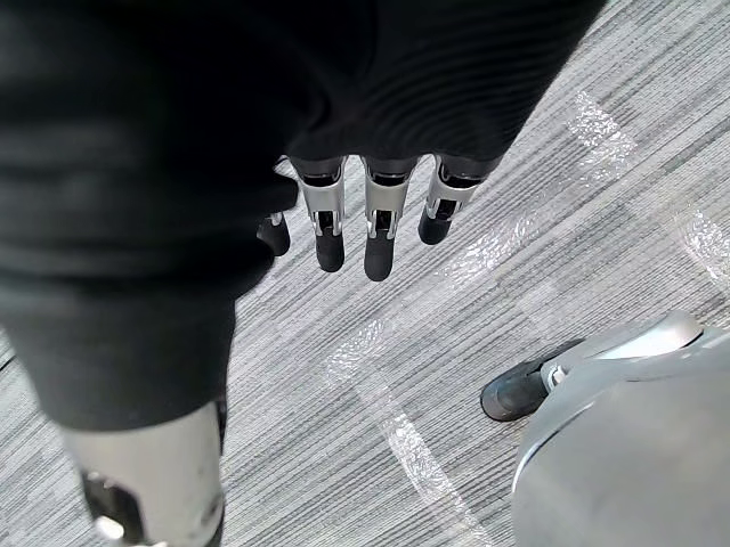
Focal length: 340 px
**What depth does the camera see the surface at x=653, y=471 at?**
13.7 cm

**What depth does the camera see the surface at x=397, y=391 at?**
57.4 cm

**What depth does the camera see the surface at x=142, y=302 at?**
4.5 cm

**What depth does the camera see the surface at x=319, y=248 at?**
16.4 cm

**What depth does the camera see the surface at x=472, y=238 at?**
56.6 cm

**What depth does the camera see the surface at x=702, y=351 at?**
17.9 cm

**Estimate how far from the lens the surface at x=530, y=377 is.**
46.2 cm

